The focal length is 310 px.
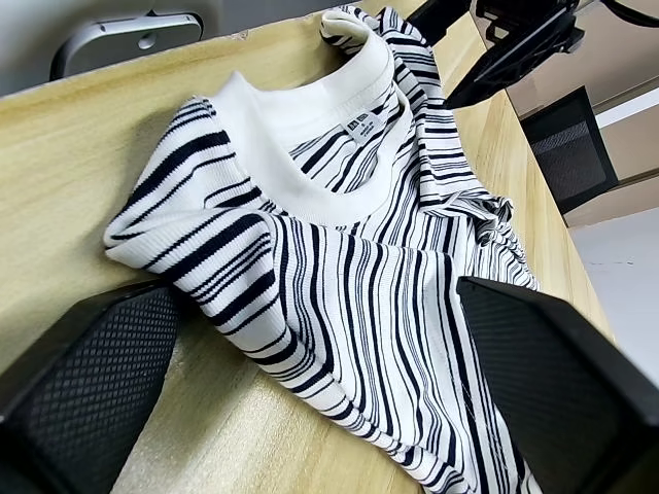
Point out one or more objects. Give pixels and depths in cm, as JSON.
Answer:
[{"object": "striped shoulder", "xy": [310, 298], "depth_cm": 11.5}]

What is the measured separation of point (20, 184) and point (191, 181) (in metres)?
0.037

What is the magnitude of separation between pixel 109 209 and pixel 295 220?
0.057 meters

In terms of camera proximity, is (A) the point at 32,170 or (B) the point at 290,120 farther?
(B) the point at 290,120

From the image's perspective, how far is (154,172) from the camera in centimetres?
8.4

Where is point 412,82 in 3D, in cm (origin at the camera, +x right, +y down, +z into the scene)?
(5.6, -12.3, 21.1)

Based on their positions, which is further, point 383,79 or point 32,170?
point 383,79

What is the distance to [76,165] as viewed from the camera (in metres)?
0.079

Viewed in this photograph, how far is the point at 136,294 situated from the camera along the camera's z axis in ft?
0.230

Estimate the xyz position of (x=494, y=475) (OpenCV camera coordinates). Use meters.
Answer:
(0.092, 0.118, 0.174)

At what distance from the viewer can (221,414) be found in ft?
0.312

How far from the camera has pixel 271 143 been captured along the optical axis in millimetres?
112

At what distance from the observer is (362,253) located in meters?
0.140

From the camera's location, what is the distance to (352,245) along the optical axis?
0.136 metres

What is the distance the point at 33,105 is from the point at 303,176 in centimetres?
7.8

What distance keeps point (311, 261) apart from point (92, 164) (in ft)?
0.233

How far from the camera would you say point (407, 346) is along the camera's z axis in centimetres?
15.2

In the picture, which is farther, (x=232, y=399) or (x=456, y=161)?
(x=456, y=161)
